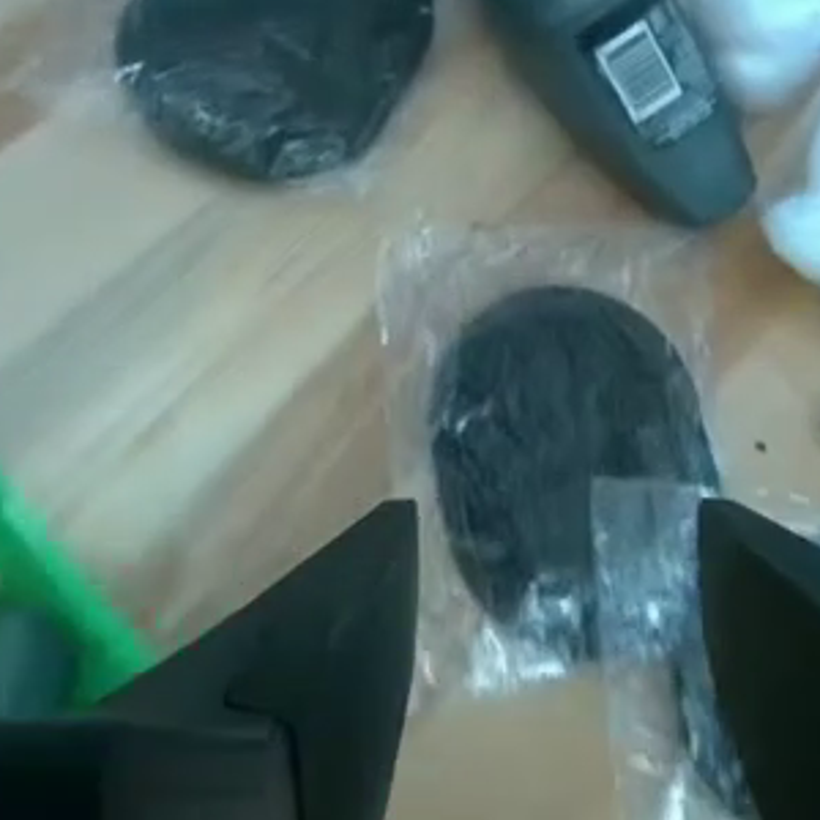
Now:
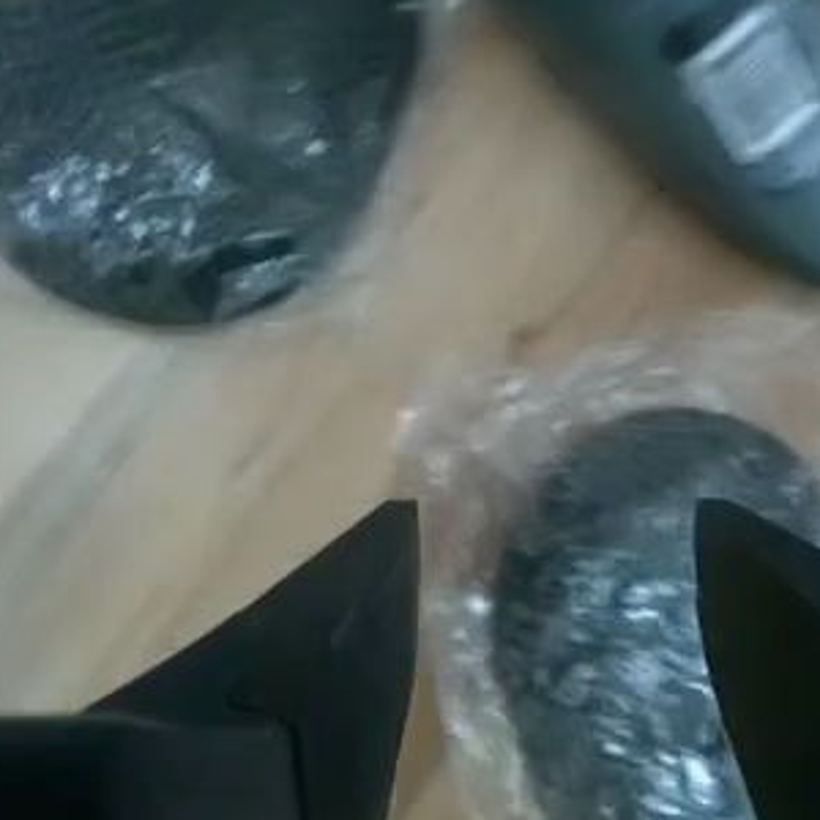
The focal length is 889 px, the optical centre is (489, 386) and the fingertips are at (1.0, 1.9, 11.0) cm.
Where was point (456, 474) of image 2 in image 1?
[416, 306]
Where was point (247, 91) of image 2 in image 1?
[314, 40]
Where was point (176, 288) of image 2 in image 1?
[248, 152]
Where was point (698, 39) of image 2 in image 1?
[604, 35]
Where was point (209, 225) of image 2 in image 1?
[275, 114]
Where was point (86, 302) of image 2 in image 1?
[189, 153]
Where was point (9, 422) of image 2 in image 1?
[126, 222]
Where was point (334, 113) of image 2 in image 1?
[365, 60]
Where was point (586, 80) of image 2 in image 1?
[532, 63]
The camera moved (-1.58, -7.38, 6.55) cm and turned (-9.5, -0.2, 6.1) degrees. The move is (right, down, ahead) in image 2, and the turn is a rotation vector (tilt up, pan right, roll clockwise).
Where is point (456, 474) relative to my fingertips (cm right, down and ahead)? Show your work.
Same point in image 1: (416, 306)
Lens distortion: small
With the camera's turn undone = (416, 306) rotated by (9.5, 0.2, -6.1) degrees = (401, 162)
Shift in y = 162 - 474 = -312 px
Pixels from centre = 162 - 386 = -224 px
Depth = (focal length * move down - pixels from centre * move ahead) / shift = (889 * (-7.38) - (-224) * 6.55) / (-312) = (-6560.82 - (-1467.2)) / (-312) = -5093.62 / (-312) = 16.3 cm
Right of the camera = (x - centre x) * depth / focal length = (456 - 489) * 16.3 / 889 = -0.6 cm
Down from the camera = (y - centre y) * depth / focal length = (474 - 386) * 16.3 / 889 = 1.6 cm
Offset = (right, down, depth) - fingertips = (-0.6, 1.6, 16.3) - (1.0, 1.9, 11.0) = (-1.6, -0.3, 5.3) cm
Between the fingers? no
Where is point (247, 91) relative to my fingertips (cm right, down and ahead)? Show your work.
Same point in image 1: (314, 40)
Lens distortion: small
With the camera's turn undone = (314, 40) rotated by (9.5, 0.2, -6.1) degrees = (256, -120)
Shift in y = -120 - 91 = -211 px
Pixels from centre = -120 - 386 = -506 px
Depth = (focal length * move down - pixels from centre * move ahead) / shift = (889 * (-7.38) - (-506) * 6.55) / (-211) = (-6560.82 - (-3314.3)) / (-211) = -3246.52 / (-211) = 15.4 cm
Right of the camera = (x - centre x) * depth / focal length = (247 - 489) * 15.4 / 889 = -4.2 cm
Down from the camera = (y - centre y) * depth / focal length = (91 - 386) * 15.4 / 889 = -5.1 cm
Offset = (right, down, depth) - fingertips = (-4.2, -5.1, 15.4) - (1.0, 1.9, 11.0) = (-5.2, -7.0, 4.4) cm
Between the fingers? no
